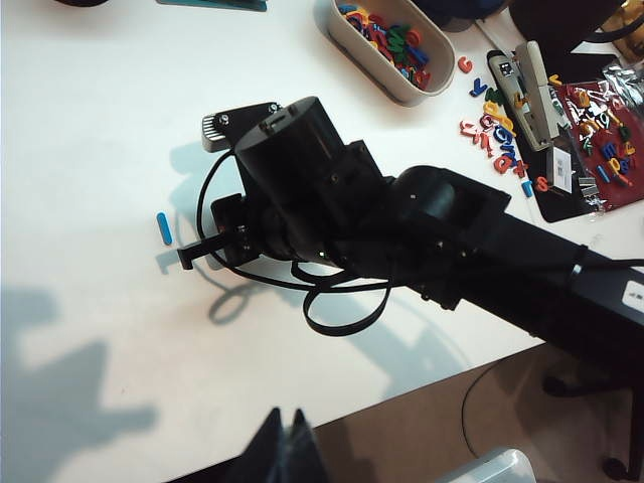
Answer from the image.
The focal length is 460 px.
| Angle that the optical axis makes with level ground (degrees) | 62 |
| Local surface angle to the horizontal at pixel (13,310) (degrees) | 0 |
